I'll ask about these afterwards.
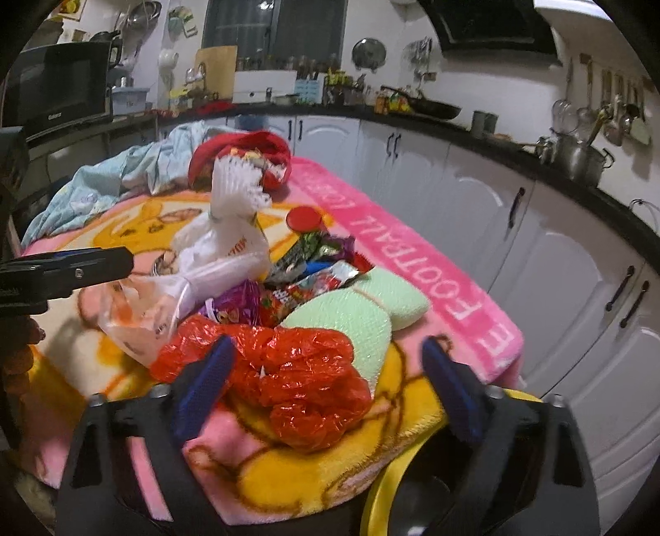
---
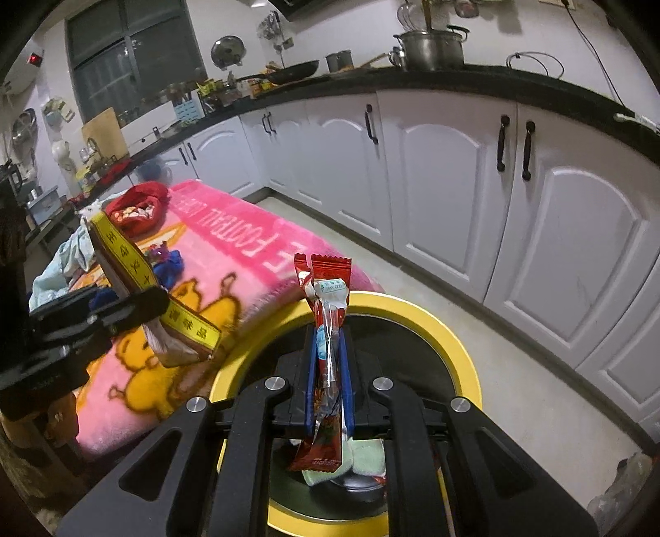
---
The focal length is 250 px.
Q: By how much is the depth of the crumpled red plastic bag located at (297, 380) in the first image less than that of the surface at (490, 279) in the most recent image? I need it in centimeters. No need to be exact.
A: 49 cm
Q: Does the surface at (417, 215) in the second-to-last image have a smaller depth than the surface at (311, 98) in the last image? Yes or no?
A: no
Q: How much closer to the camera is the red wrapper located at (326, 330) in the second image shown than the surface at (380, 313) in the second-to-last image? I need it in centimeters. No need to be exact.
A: 8 cm
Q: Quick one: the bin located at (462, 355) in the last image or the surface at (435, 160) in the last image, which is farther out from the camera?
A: the surface at (435, 160) in the last image
